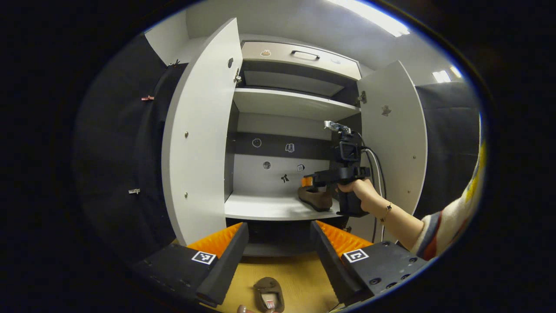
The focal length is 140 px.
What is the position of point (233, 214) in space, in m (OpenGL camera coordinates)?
(-0.140, -0.202, -0.400)

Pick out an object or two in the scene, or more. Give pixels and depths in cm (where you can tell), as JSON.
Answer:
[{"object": "shoe cabinet", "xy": [286, 104], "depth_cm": 51.6}, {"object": "shelf", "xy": [260, 206], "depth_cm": 49.9}, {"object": "wooden floor", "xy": [295, 278]}, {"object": "brown shoe", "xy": [269, 295]}]

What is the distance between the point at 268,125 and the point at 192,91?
1.722 feet

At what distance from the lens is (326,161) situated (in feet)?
2.320

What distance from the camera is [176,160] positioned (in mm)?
151

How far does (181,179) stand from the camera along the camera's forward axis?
16.5 centimetres

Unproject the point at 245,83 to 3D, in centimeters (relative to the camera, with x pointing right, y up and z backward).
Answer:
(-16.3, 44.3, -60.2)

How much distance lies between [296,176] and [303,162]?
0.090 m

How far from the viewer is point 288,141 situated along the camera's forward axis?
68.2cm

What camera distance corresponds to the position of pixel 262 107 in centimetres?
56.3

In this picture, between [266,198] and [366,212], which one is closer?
[366,212]

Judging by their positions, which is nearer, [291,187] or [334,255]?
[334,255]

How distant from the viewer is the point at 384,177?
32.2cm

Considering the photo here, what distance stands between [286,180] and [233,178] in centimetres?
26.2

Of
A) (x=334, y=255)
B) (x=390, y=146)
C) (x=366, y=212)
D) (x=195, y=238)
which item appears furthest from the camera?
(x=390, y=146)

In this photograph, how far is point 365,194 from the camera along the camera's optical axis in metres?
0.247

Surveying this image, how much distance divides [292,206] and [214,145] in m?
0.389

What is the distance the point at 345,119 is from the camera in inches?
22.82
